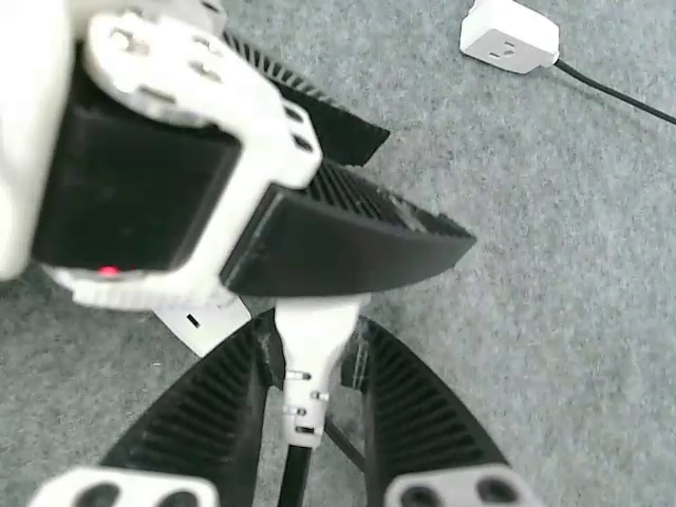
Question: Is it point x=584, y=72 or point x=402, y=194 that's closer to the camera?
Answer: point x=402, y=194

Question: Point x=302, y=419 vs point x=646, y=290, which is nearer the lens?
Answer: point x=302, y=419

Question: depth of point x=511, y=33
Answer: about 25.8 centimetres

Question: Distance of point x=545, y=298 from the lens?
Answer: about 28.6 centimetres

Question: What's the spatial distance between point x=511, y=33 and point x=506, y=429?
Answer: about 21.7 centimetres

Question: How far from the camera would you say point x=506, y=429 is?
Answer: about 26.9 centimetres

